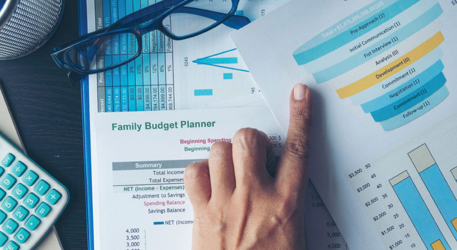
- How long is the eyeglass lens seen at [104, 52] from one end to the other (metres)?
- ~0.052 metres
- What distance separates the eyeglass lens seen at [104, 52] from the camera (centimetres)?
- ~32.7 centimetres
